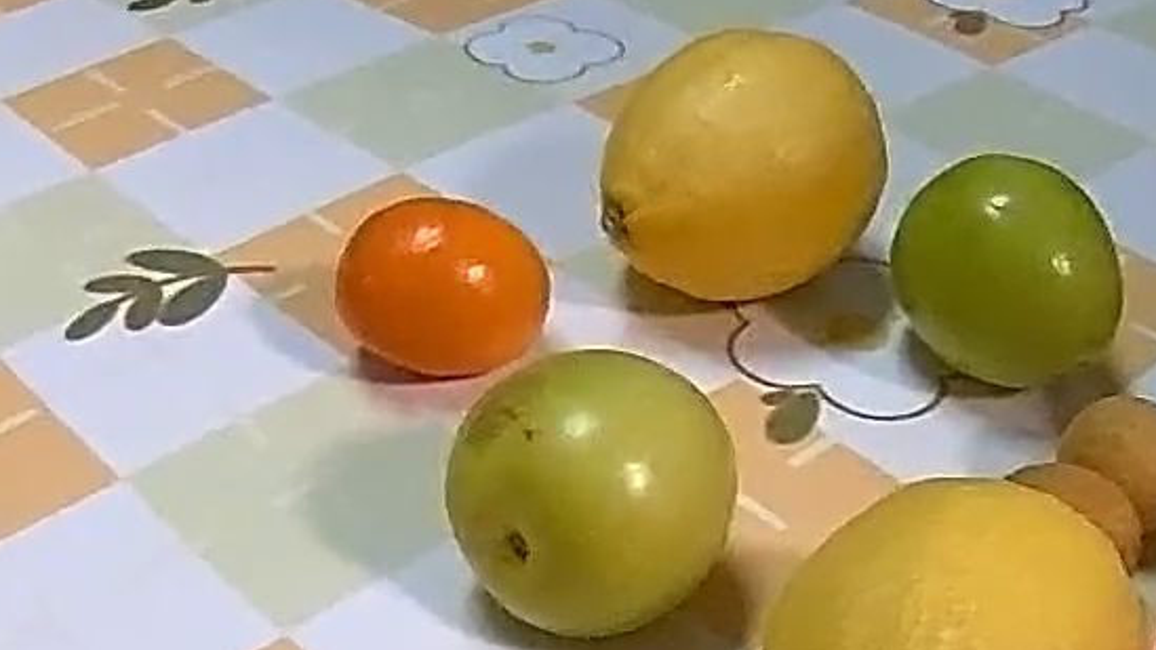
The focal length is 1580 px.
Please work out how wide the smooth round green fruit at [594, 486] is. Answer in cm.
4.5 centimetres.

